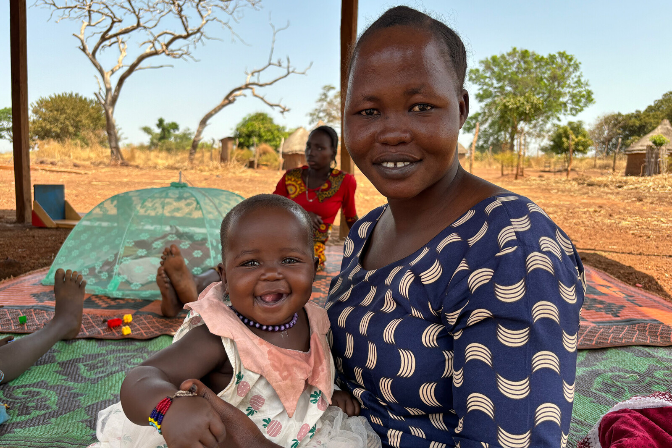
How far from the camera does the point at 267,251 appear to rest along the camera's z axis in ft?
4.26

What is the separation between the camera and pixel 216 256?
4121 mm

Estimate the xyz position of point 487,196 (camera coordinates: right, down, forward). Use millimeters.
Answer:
(364, -66, 1073)

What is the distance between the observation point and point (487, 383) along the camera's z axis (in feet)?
2.75

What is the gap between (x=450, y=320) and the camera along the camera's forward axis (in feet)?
3.12

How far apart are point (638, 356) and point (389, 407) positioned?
2.31 meters

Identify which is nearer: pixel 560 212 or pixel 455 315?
pixel 455 315

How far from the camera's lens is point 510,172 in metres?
20.5

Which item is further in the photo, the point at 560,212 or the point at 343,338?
the point at 560,212

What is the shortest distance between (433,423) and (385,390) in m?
0.13

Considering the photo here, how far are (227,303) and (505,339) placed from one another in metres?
0.88

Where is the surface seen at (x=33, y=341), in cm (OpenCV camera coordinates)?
(-166, 64, 246)

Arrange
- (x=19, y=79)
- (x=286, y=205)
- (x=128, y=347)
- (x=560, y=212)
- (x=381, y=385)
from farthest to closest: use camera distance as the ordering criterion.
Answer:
(x=560, y=212) > (x=19, y=79) > (x=128, y=347) > (x=286, y=205) > (x=381, y=385)

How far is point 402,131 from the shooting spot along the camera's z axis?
3.59 feet

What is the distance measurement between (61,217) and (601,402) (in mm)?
7727

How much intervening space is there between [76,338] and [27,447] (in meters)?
1.16

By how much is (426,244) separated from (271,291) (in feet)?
1.50

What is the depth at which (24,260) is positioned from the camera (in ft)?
16.1

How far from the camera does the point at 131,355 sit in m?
2.66

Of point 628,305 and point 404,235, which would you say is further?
point 628,305

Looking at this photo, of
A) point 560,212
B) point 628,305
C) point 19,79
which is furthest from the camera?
point 560,212

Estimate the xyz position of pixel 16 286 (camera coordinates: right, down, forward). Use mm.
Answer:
(-2758, 543, 3861)

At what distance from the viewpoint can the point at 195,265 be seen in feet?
13.1
